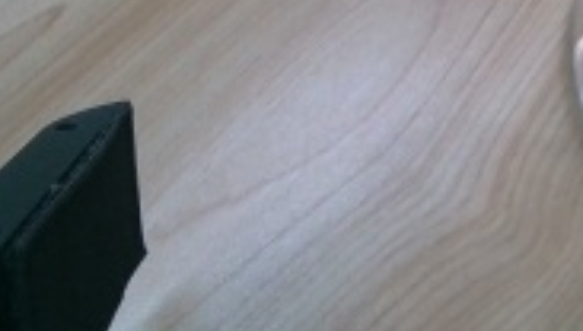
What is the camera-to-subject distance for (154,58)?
15.7cm

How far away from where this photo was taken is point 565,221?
0.146 metres

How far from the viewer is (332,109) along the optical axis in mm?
154

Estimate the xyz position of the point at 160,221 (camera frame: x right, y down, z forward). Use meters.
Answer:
(-0.026, 0.011, 0.142)

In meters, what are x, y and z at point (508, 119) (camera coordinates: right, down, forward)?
(0.050, -0.011, 0.156)

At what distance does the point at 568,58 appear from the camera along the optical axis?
0.163 metres

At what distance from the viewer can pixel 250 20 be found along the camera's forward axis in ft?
0.536

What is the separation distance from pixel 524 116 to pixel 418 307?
5.2 cm

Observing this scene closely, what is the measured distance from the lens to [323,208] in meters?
0.145

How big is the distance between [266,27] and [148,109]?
0.034 meters

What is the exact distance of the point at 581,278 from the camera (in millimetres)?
141

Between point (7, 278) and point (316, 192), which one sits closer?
point (7, 278)

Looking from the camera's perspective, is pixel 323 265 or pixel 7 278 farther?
pixel 323 265

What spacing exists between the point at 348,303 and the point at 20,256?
84mm

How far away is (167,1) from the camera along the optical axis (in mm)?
164

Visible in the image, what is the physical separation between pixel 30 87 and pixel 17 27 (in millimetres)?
17

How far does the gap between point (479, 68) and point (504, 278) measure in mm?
50

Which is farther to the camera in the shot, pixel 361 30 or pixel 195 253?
pixel 361 30

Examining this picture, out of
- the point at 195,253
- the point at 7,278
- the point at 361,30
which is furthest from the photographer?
the point at 361,30

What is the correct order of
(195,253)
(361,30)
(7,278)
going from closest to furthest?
(7,278) → (195,253) → (361,30)

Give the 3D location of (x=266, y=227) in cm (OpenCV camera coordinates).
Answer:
(-0.5, 1.2, 14.2)

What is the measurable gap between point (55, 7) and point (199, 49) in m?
0.036

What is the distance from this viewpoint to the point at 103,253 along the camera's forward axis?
79 mm
